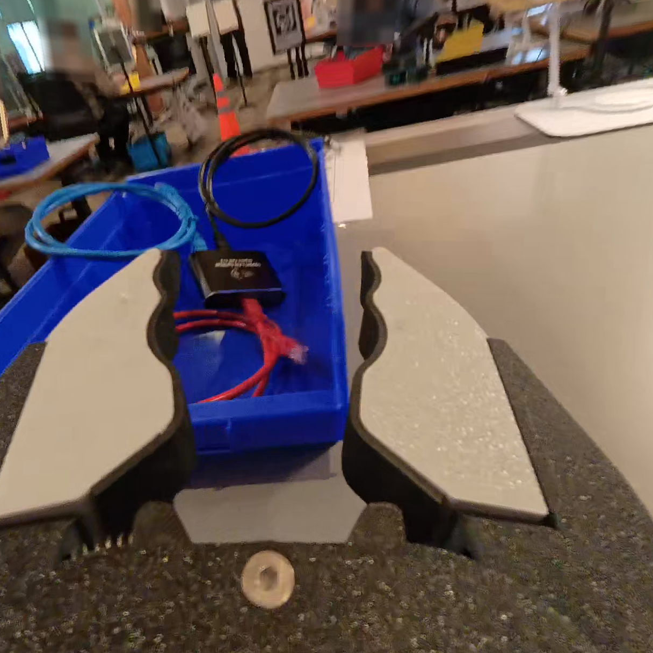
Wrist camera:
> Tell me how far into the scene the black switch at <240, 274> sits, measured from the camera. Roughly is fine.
around 36 cm
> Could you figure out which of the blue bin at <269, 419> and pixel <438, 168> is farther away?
pixel <438, 168>
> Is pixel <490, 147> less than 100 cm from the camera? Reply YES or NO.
YES
